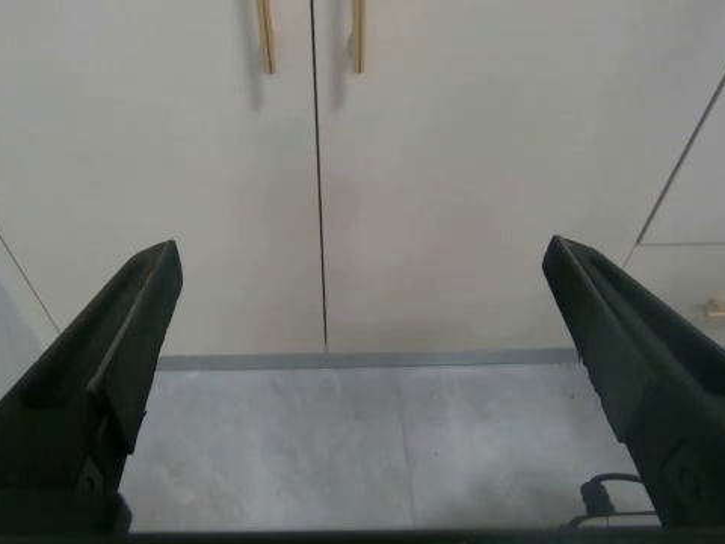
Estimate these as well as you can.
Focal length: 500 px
| closest between the surface at (174, 210) and the surface at (159, 448) | surface at (174, 210) |
| the surface at (536, 457) or the cabinet doors @ (328, 163) in front | cabinet doors @ (328, 163) |
| the surface at (594, 85) vs the surface at (35, 283) nearer | surface at (594, 85) |
| point-to-point distance the surface at (35, 283)–the surface at (159, 448) (cm) | 31 |
| camera depth of the surface at (571, 491) (cm) | 73 |
